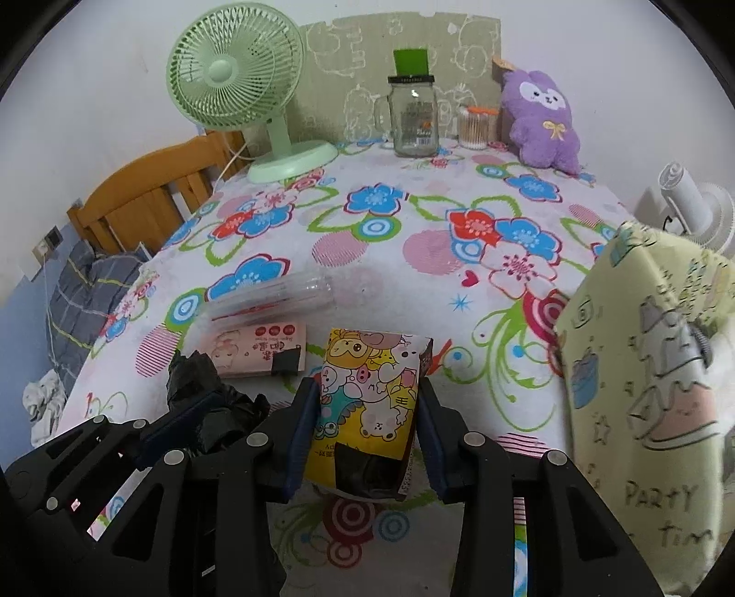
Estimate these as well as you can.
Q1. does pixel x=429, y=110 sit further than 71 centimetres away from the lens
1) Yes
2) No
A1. 2

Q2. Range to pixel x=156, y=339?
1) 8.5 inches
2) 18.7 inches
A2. 1

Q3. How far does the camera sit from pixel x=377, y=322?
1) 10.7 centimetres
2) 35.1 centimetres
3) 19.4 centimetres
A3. 3

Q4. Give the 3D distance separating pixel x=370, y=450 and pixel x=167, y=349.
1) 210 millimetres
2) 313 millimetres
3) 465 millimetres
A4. 1

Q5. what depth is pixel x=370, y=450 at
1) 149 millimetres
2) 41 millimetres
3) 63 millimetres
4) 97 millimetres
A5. 4

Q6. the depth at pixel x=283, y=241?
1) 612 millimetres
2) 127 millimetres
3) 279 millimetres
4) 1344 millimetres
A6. 3

